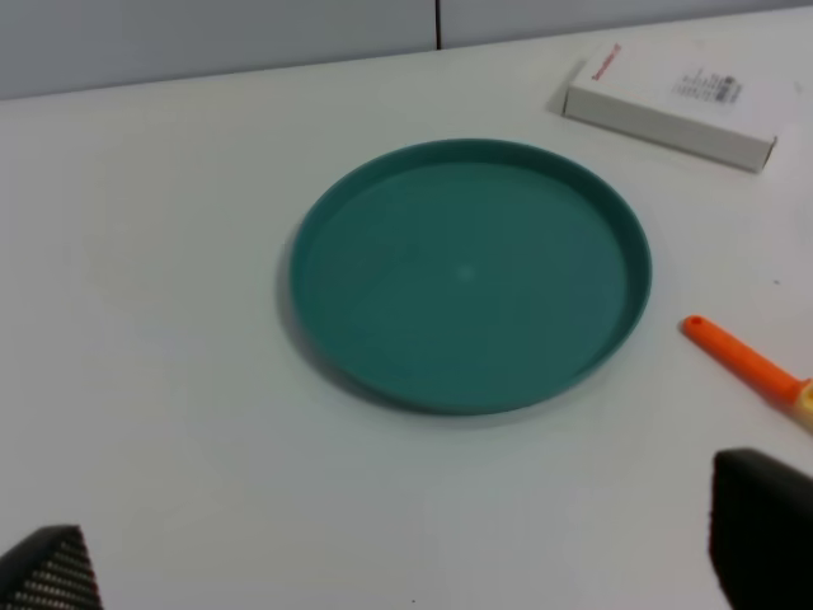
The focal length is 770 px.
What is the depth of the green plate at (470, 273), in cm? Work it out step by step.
Actual size ~ 22.5 cm
Edges: (291, 277), (649, 277)
Size in pixels = 649 - 291 = 358 px
Depth = focal length * actual size / size in pixels = 770 * 22.5 / 358 = 48.4 cm
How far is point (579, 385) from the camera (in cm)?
44.6
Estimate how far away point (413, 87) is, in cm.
64.4
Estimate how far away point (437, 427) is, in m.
0.433
